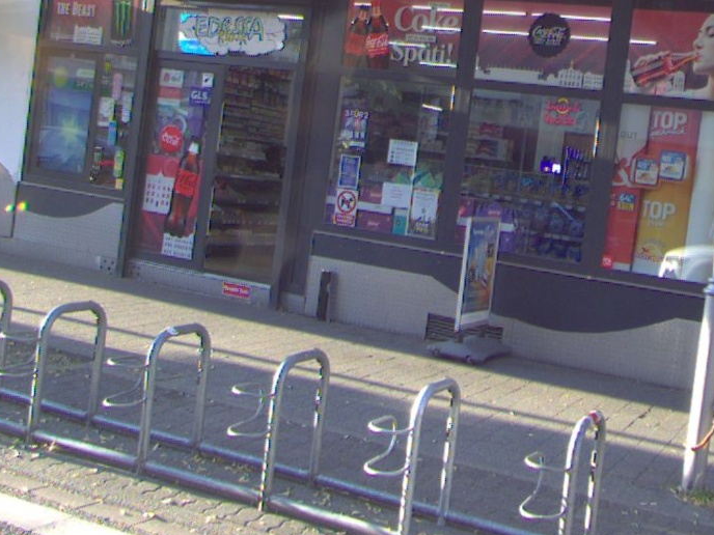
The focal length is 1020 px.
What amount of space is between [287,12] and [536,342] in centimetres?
389

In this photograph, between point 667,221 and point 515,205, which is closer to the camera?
point 667,221

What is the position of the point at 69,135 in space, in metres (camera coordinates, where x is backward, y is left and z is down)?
(-11.55, 3.13, -1.42)

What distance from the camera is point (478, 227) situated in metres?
8.58

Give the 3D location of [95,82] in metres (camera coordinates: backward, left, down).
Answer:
(-11.27, 2.78, -1.93)

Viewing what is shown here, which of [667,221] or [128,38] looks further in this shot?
[128,38]

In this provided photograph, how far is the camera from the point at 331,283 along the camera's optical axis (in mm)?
9774

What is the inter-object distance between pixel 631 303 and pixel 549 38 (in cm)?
231

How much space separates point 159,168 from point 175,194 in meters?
0.35

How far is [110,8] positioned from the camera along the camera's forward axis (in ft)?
36.6

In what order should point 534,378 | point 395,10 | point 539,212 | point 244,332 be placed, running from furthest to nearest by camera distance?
point 539,212 > point 395,10 > point 244,332 > point 534,378

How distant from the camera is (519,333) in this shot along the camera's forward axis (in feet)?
29.5

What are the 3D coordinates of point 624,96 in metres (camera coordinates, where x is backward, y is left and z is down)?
(-8.44, -2.27, -1.39)

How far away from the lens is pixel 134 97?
1095cm

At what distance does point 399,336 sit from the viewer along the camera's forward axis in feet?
31.1

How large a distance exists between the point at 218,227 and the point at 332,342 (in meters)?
4.60

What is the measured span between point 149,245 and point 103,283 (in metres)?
0.64

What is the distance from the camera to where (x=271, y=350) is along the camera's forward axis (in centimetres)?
817

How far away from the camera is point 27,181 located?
1170cm

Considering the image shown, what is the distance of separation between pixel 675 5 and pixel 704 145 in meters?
1.15

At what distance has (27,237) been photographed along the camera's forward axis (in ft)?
38.5

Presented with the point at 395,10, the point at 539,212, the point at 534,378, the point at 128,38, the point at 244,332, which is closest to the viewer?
the point at 534,378

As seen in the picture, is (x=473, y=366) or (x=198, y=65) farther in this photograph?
(x=198, y=65)
